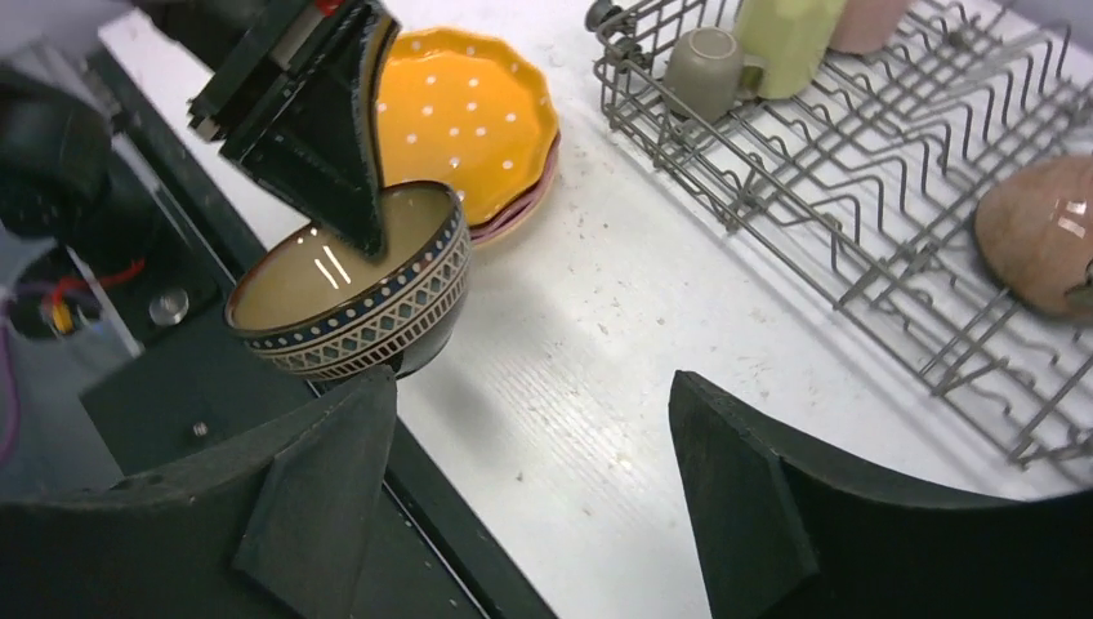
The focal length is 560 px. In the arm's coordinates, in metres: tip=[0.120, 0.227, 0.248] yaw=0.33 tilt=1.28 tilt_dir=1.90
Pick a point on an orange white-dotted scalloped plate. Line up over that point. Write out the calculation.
Orange white-dotted scalloped plate: at (464, 106)
Going straight down, the gripper lands at: (543, 481)
Gap right in the image ~ -0.062 m
Gap up in the image ~ 0.286 m
Image right, in the arm's axes = (cos(yaw), sin(yaw)) = (cos(0.33), sin(0.33)) = (0.946, 0.324)
Image up, in the arm's axes = (-sin(yaw), cos(yaw)) = (-0.324, 0.946)
Move = gap right * image right + gap up * image up = -0.062 * (0.946, 0.324) + 0.286 * (-0.324, 0.946) = (-0.151, 0.250) m
New position = tip + move = (0.120, 0.227) + (-0.151, 0.250) = (-0.031, 0.477) m
Length of the move = sqrt((-0.151)**2 + 0.250**2) = 0.292 m
Lined up before the move (within 0.02 m)? 0.292 >= 0.02, so no
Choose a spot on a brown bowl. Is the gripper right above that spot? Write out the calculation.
Brown bowl: at (1034, 213)
Going straight down, the gripper lands at: (543, 481)
Gap right in the image ~ 0.353 m
Gap up in the image ~ 0.174 m
Image right, in the arm's axes = (cos(yaw), sin(yaw)) = (cos(0.33), sin(0.33)) = (0.946, 0.324)
Image up, in the arm's axes = (-sin(yaw), cos(yaw)) = (-0.324, 0.946)
Move = gap right * image right + gap up * image up = 0.353 * (0.946, 0.324) + 0.174 * (-0.324, 0.946) = (0.278, 0.279) m
New position = tip + move = (0.120, 0.227) + (0.278, 0.279) = (0.398, 0.506) m
Length of the move = sqrt(0.278**2 + 0.279**2) = 0.394 m
Lined up (within 0.02 m)? 0.394 >= 0.02, so no
